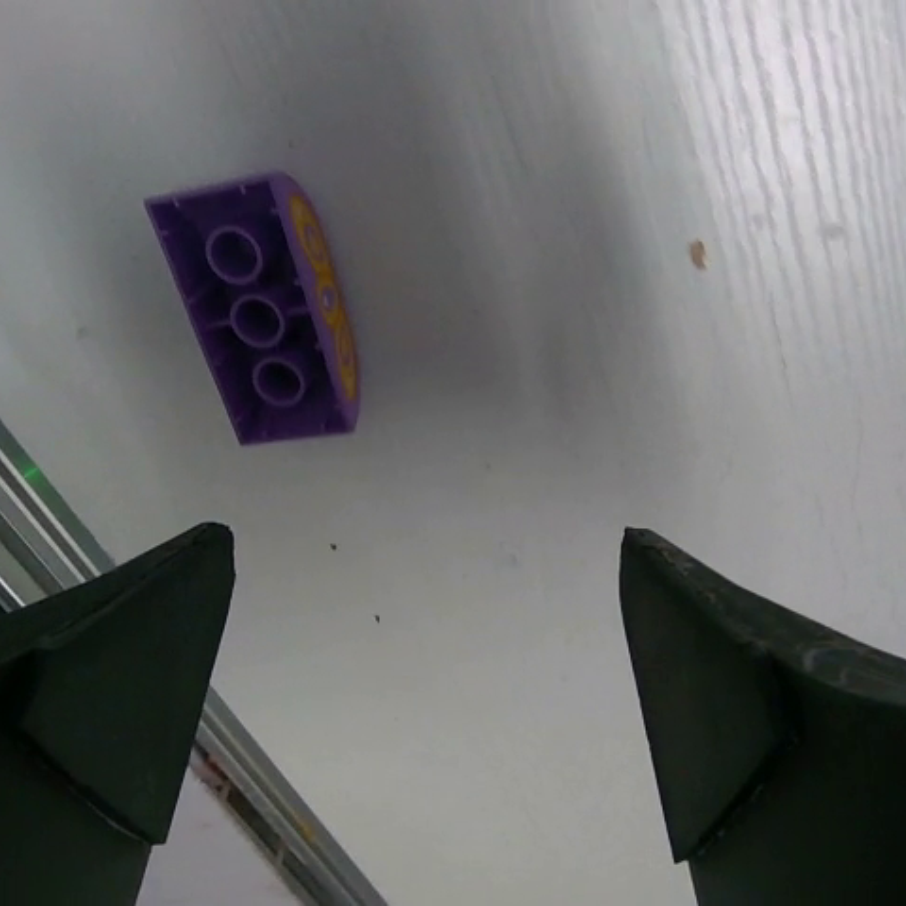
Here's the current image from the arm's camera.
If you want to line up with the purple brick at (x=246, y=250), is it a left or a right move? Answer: left
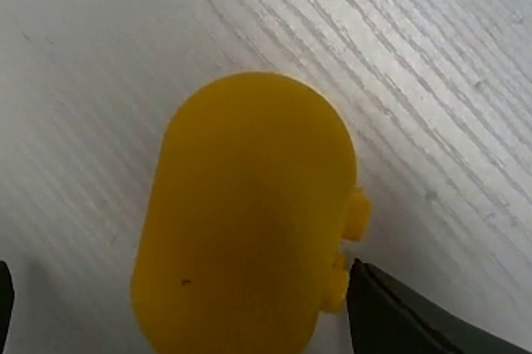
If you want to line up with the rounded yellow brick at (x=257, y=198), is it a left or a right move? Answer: right
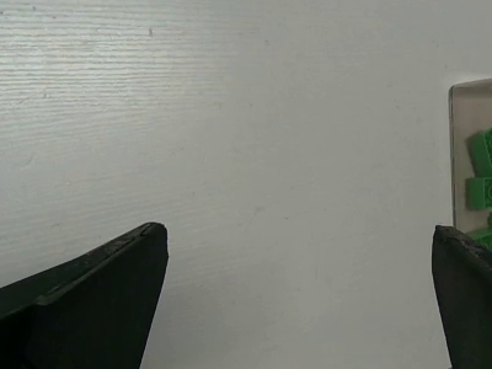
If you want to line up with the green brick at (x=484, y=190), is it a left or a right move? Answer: right
